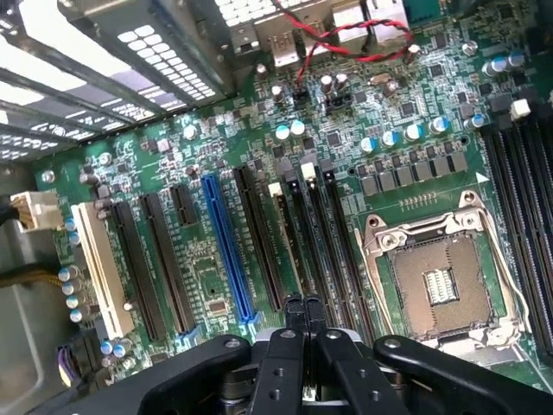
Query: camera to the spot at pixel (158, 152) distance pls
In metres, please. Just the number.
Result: 0.214
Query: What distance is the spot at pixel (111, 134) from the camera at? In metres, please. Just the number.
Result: 0.216
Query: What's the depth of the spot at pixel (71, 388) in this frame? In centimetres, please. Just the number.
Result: 17.0
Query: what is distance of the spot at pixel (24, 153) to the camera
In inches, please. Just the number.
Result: 8.0
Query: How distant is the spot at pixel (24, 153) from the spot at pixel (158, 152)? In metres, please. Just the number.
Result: 0.079
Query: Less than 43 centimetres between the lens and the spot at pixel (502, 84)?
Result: yes
